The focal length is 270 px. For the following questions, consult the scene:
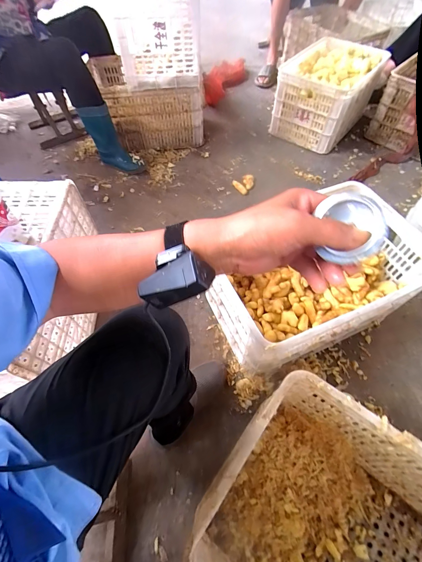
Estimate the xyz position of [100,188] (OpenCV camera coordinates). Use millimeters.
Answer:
(-500, -419, 1220)

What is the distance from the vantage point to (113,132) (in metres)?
1.146

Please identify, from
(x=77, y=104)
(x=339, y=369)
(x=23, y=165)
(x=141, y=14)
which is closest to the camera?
(x=339, y=369)

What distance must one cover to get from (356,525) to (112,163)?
148.7 cm

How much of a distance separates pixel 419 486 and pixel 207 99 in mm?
1689

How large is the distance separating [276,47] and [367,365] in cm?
202.8

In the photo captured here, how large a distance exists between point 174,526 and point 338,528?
14.24 inches

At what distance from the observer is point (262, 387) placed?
74.3 centimetres

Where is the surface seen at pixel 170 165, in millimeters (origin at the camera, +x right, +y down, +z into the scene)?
(-197, -554, 1291)

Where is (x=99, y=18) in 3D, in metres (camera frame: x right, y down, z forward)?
(-0.495, -1.172, 1.198)

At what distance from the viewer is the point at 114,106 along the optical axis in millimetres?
1185

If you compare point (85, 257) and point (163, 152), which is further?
point (163, 152)

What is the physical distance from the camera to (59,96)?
1.187 metres

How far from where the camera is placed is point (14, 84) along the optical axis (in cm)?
110.9

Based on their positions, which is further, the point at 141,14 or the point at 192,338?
the point at 141,14

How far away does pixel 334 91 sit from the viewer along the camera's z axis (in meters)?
1.117

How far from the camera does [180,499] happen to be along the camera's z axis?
636 mm

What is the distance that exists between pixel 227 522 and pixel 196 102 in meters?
1.466

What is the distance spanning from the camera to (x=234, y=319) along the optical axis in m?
0.658

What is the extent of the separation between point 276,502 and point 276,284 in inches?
20.40

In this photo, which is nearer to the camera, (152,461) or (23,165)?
(152,461)

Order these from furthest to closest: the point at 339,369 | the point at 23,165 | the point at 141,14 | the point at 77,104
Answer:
1. the point at 23,165
2. the point at 77,104
3. the point at 141,14
4. the point at 339,369

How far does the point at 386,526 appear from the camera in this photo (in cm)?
59.3
